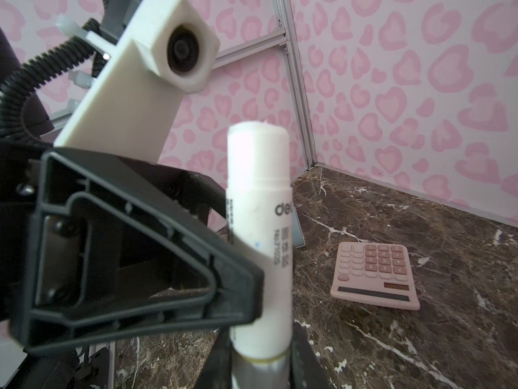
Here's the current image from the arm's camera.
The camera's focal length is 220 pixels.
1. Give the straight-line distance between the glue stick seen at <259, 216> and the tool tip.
Measured at the fingertips, my distance to the glue stick seen at <259, 216> is 0.052 m.
